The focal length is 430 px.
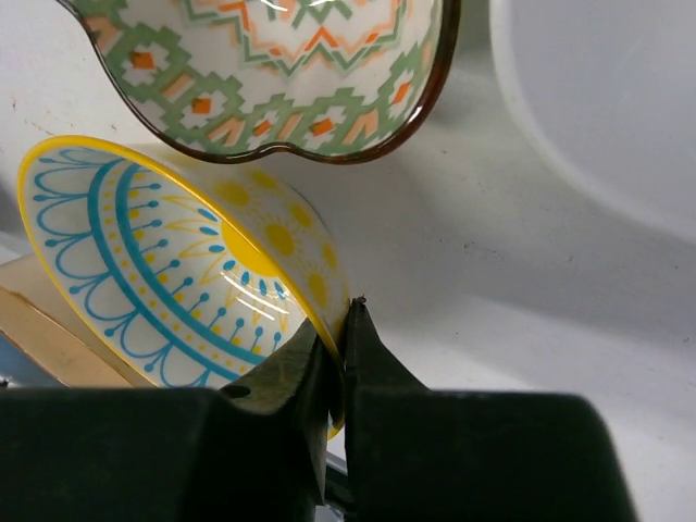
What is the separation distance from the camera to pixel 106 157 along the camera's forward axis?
0.127 meters

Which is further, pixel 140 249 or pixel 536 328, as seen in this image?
pixel 140 249

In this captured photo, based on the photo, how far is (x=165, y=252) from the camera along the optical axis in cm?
17.4

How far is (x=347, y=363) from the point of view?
92mm

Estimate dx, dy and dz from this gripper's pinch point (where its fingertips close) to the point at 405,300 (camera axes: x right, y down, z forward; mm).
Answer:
(24, -2, 19)

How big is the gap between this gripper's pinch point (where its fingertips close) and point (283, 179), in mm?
51

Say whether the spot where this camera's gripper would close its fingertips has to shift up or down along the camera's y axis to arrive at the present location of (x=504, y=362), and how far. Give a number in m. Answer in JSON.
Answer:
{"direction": "down", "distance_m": 0.022}

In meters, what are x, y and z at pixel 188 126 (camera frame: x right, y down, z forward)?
(-0.040, -0.032, 0.102)

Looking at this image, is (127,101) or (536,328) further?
(536,328)

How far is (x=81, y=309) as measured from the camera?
161 millimetres

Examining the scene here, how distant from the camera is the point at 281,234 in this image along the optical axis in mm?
112

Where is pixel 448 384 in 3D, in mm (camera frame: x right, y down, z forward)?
(42, 57, 196)

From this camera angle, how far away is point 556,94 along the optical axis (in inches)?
3.81

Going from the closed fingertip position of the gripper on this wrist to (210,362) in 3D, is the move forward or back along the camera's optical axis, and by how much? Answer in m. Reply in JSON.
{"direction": "forward", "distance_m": 0.032}

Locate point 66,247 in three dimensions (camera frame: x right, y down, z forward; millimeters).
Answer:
(-103, -4, 151)

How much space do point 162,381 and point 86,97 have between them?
0.117 m

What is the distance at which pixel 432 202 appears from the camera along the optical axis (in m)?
0.132

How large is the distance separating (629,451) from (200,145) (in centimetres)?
19.5

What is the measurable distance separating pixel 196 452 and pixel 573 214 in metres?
0.112

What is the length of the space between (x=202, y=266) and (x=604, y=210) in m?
0.147

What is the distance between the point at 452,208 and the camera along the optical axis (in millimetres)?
130

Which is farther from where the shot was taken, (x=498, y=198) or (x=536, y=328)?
(x=536, y=328)

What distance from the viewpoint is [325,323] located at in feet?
0.352

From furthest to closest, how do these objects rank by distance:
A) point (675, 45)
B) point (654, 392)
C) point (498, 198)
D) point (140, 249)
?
point (140, 249) > point (654, 392) > point (498, 198) > point (675, 45)

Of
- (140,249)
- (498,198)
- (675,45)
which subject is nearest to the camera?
(675,45)

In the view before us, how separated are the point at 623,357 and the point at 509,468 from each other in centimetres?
13.6
